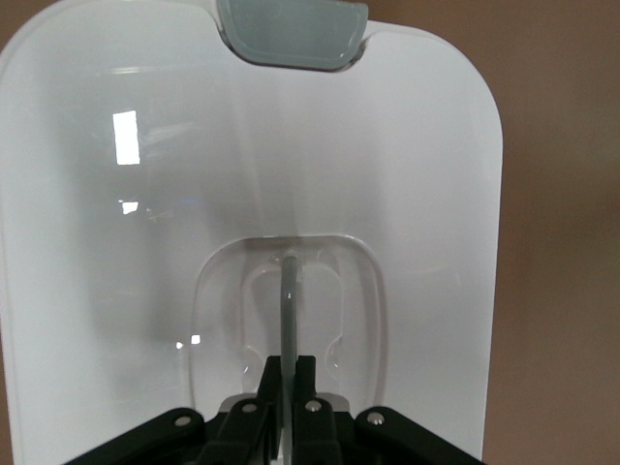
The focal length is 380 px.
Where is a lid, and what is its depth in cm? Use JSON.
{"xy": [145, 242], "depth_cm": 20.1}
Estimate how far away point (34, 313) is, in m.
0.188
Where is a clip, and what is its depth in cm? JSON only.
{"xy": [291, 34], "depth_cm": 19.6}
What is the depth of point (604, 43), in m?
0.385
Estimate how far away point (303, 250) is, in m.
0.225
